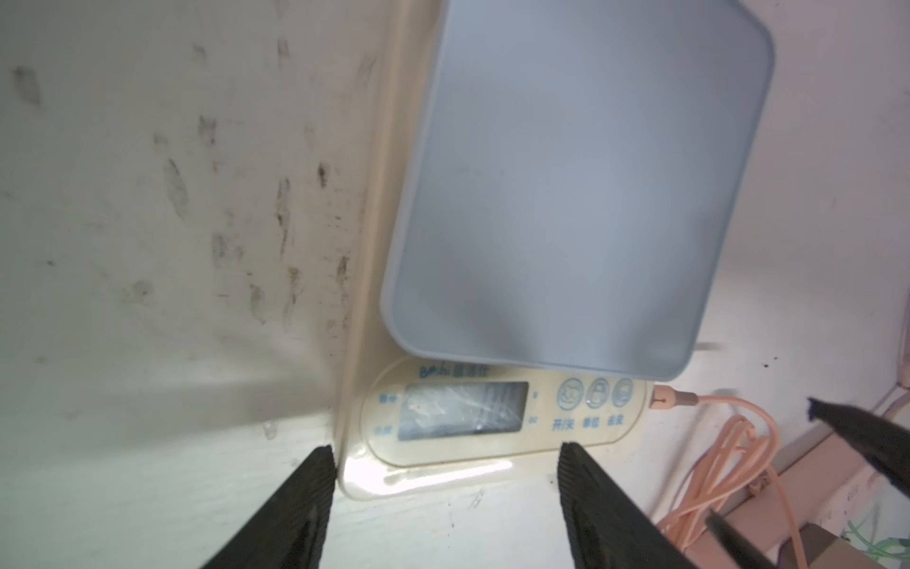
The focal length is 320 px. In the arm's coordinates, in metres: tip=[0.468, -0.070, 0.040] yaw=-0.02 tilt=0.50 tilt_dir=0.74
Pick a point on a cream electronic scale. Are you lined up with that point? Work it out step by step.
Cream electronic scale: at (492, 444)
Where the gripper would land: (439, 442)
Offset right in the picture ≈ 0.020 m
Offset up in the picture ≈ -0.006 m
Picture right, in the arm's axes = (cos(yaw), sin(yaw)) = (cos(-0.02), sin(-0.02)) = (1.000, -0.020)
Picture up, in the arm's axes = (-sin(yaw), cos(yaw)) = (0.020, 1.000)
Move = offset right * picture right + offset up * picture up = 0.020 * (1.000, -0.020) + (-0.006) * (0.020, 1.000) = (0.020, -0.006) m
New position = tip + move = (0.468, -0.070) + (0.020, -0.006) = (0.488, -0.076) m
Distance to move = sqrt(0.020^2 + (-0.006)^2) = 0.021 m
Lined up (within 0.02 m)? 0.021 >= 0.02, so no
